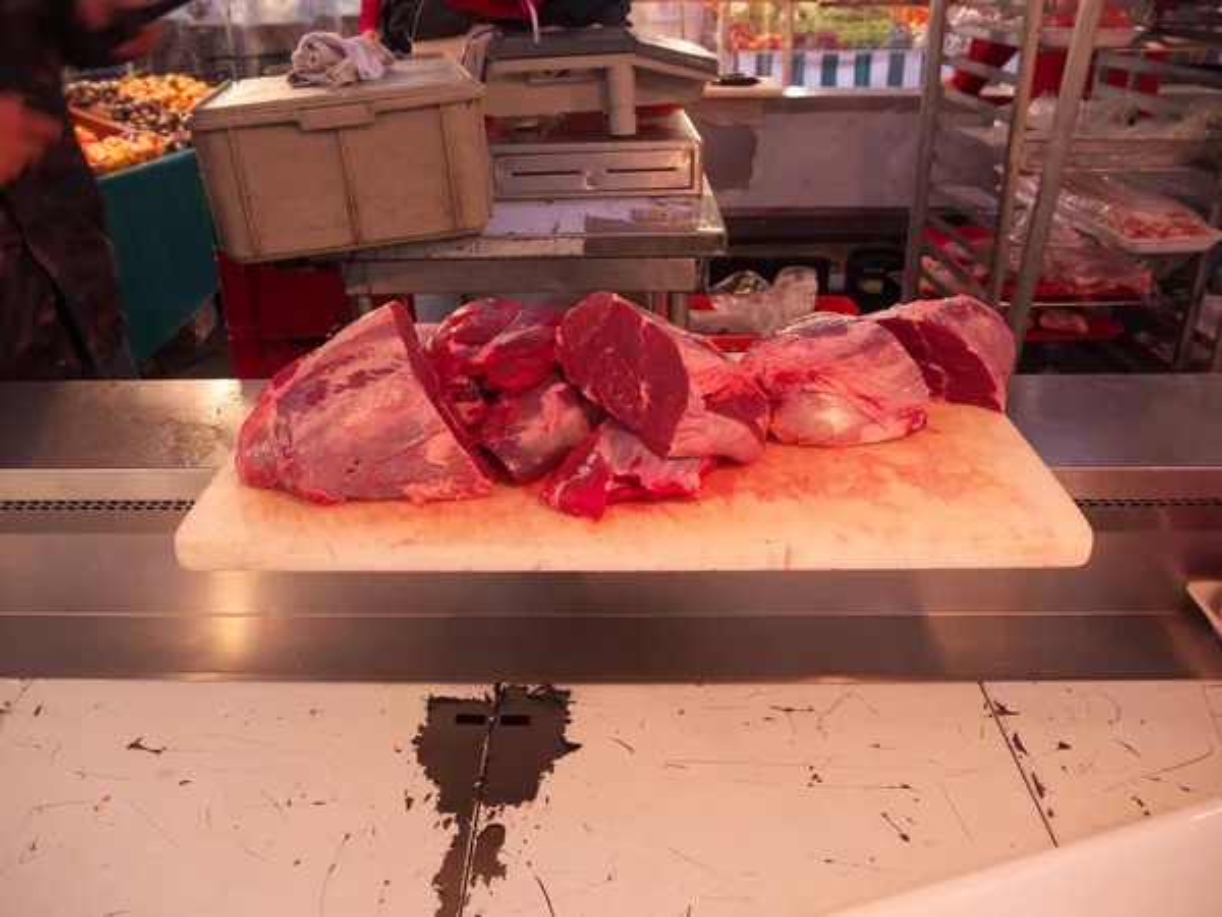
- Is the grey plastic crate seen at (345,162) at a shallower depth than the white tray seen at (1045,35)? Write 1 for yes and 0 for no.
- 1
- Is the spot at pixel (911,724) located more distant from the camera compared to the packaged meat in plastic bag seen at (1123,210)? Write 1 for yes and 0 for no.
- 0
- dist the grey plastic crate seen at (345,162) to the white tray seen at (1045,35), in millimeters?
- ~1363 millimeters
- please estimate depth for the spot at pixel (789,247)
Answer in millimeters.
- ~3614 millimeters
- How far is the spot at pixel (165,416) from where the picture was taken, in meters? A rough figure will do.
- ~1.55 meters
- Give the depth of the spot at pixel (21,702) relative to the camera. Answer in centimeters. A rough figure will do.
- ~145 centimeters
